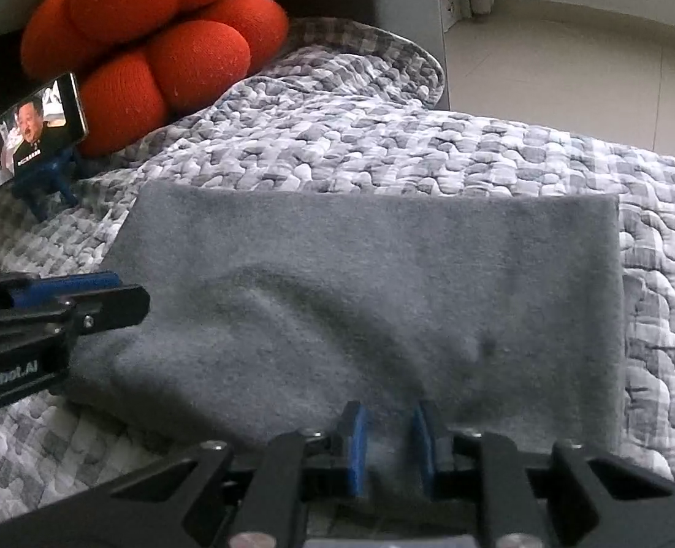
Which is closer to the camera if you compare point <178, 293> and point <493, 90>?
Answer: point <178, 293>
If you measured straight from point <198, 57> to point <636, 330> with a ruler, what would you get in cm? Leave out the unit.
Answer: 48.2
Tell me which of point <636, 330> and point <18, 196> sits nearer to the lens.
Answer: point <636, 330>
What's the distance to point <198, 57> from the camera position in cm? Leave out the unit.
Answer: 45.0
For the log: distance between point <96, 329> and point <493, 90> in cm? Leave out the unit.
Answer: 138.0
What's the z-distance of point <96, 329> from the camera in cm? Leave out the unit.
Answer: 17.1
